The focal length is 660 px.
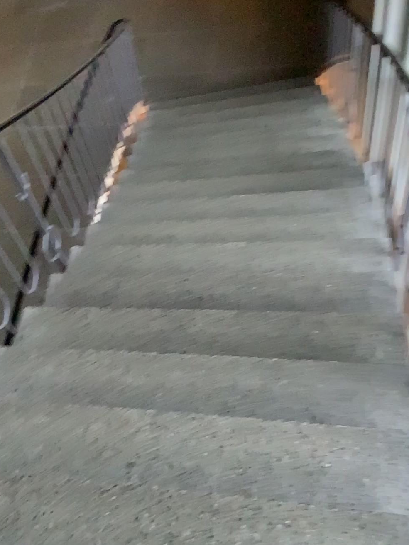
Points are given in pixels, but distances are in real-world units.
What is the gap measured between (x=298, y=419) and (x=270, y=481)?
13.0 inches

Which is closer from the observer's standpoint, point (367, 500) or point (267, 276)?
point (367, 500)

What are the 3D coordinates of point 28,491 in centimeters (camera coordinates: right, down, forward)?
(-52, 65, 191)

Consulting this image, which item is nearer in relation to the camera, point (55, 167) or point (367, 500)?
point (367, 500)

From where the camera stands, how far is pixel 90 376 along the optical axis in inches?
95.1

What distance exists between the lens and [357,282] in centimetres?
296

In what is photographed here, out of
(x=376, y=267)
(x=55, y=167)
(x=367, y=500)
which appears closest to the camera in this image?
(x=367, y=500)

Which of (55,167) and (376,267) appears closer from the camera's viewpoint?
(376,267)

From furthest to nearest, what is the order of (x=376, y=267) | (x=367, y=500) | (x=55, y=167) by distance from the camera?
(x=55, y=167)
(x=376, y=267)
(x=367, y=500)

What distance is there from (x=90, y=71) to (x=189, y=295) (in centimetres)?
182

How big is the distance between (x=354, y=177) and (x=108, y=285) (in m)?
1.83

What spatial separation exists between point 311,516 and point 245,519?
176mm

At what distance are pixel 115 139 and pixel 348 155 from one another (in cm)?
157

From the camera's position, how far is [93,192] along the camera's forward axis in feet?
12.6

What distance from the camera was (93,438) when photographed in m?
2.14

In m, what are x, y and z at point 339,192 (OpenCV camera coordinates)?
(0.78, -0.46, 3.91)

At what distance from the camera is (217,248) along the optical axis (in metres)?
3.36

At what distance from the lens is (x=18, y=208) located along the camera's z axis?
2824 millimetres

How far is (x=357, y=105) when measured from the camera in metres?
4.94

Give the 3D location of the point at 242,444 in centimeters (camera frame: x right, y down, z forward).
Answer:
(12, 55, 209)

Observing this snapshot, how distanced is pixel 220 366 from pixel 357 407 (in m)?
0.51

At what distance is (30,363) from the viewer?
250cm

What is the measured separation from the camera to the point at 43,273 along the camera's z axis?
3.08m
